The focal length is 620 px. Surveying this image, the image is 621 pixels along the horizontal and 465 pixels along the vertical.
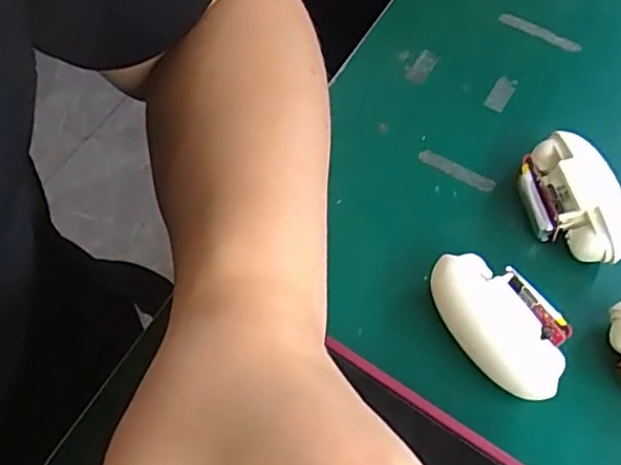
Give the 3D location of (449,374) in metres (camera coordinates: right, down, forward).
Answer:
(0.059, 0.060, 0.261)

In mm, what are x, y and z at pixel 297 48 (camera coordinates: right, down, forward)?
(-6, -79, 267)

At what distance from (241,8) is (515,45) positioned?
159 mm

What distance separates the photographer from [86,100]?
48.68 inches

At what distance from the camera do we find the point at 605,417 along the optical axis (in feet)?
0.810

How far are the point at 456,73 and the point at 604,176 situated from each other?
10.4 centimetres

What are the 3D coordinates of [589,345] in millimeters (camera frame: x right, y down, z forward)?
(119, 48, 260)

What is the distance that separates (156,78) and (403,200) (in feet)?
0.418

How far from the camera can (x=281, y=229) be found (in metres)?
0.191

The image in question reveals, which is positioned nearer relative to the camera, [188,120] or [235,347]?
[235,347]

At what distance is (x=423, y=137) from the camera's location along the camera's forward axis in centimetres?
31.1

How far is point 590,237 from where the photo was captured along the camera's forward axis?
0.261 metres

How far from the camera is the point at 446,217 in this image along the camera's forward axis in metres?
0.288

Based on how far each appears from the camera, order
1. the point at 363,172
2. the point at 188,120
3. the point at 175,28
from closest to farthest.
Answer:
the point at 188,120 < the point at 175,28 < the point at 363,172

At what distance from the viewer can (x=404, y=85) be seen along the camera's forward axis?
327mm

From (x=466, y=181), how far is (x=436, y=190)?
0.052 feet

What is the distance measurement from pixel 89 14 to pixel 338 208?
0.135m

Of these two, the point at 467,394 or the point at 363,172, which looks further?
the point at 363,172

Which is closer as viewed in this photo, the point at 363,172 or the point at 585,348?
the point at 585,348

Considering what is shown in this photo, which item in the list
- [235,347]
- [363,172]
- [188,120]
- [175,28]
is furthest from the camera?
[363,172]

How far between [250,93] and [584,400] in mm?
183

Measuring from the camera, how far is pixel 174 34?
0.906 feet

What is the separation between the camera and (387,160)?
0.306 m
